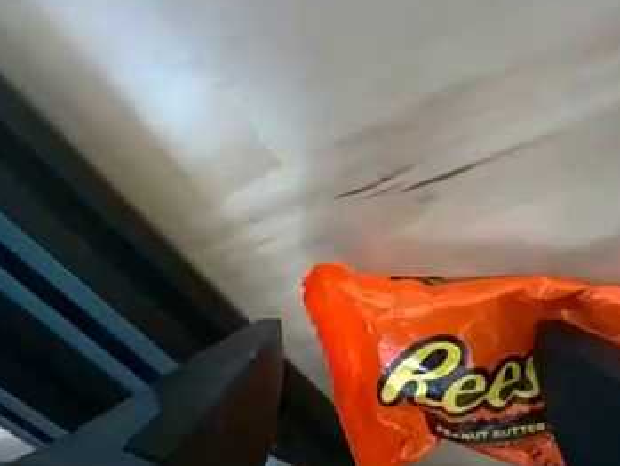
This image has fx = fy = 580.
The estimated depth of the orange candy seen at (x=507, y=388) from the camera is 4.0 inches.
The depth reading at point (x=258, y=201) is 4.2 inches.
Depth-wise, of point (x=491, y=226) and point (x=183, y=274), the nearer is point (x=491, y=226).
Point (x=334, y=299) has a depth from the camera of 3.9 inches.
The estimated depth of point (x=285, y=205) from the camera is 4.2 inches.
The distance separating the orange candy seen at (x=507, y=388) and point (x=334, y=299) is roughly 1.4 inches.
